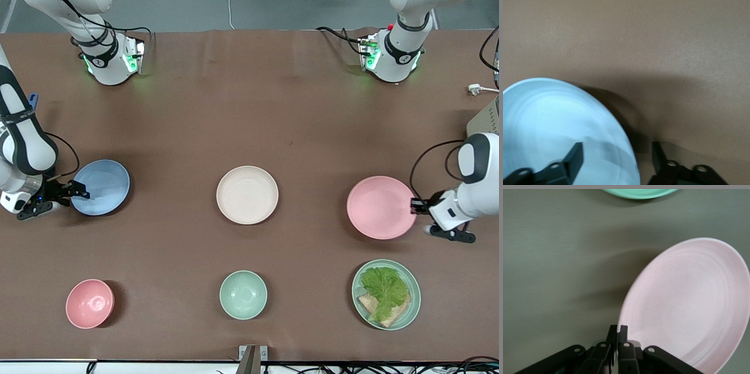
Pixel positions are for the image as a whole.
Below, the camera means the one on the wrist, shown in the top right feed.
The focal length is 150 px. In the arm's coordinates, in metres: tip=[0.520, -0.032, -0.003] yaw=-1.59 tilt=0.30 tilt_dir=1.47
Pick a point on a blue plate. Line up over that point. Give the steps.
Blue plate: pixel (553, 123)
Spot straight below the gripper: (617, 147)
Error right in the image ~ -0.084 m
Error up in the image ~ 0.020 m
Image right, in the arm's axes = (cos(yaw), sin(yaw)) = (cos(-1.59), sin(-1.59)) = (-0.019, -1.000)
Image up, in the arm's axes = (-sin(yaw), cos(yaw)) = (1.000, -0.019)
Move = error right * image right + error up * image up = -0.084 * (-0.019, -1.000) + 0.020 * (1.000, -0.019) = (0.022, 0.084) m
Goal = tip + move = (0.520, -0.032) + (0.022, 0.084) = (0.542, 0.052) m
Length of the move = sqrt(0.022**2 + 0.084**2) = 0.087 m
Lined up before moving (within 0.02 m)? 0.087 >= 0.02, so no
